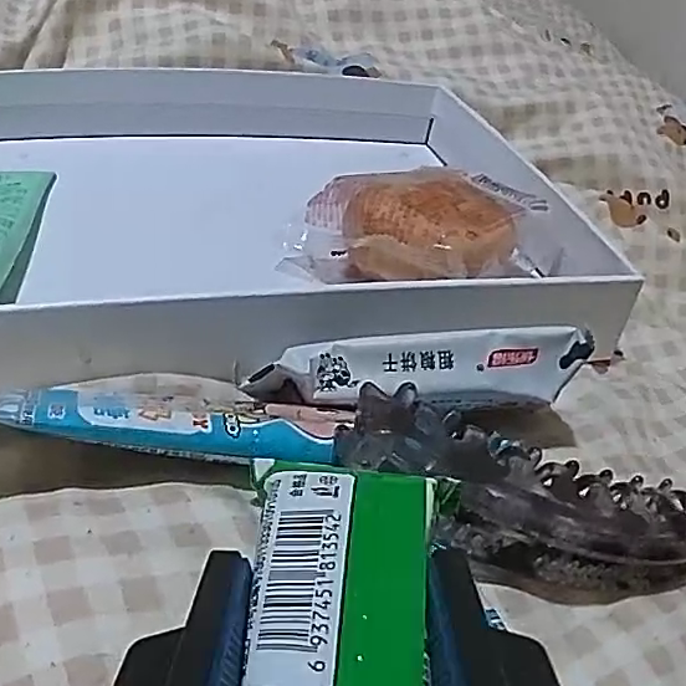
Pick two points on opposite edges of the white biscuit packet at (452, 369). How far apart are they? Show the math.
Actual size ~ 8.5 cm
Opposite edges: (263, 379), (587, 363)
Apparent size = sqrt((587 - 263)**2 + (379 - 363)**2) = 324 px
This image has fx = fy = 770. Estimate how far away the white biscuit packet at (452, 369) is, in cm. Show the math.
Distance from the camera = focal length * actual size / apparent size = 770 * 8.5 / 324 = 20.2 cm
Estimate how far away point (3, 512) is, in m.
0.156
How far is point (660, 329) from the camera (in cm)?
31.0
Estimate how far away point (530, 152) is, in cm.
42.1
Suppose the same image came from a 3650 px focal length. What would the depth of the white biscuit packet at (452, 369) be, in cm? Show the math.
Distance from the camera = focal length * actual size / apparent size = 3650 * 8.5 / 324 = 95.8 cm
